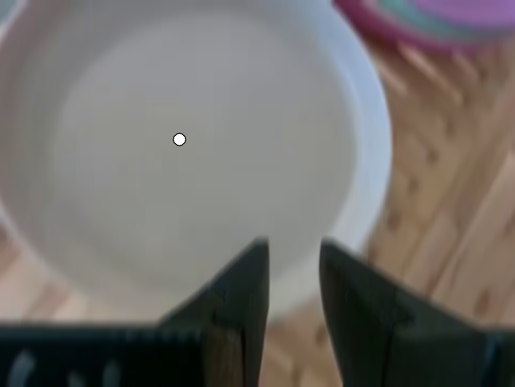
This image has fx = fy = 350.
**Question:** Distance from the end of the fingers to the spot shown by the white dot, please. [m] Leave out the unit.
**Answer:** 0.093

